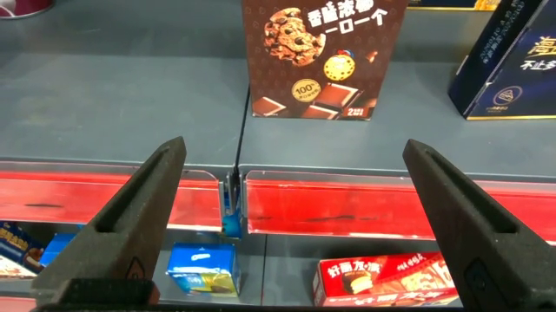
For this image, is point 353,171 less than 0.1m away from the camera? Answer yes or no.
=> no
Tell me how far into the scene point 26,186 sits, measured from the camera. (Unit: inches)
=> 7.9in
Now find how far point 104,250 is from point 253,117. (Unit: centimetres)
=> 16.6cm
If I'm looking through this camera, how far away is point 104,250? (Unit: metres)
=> 0.067m
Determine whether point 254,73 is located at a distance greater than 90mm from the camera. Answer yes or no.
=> yes
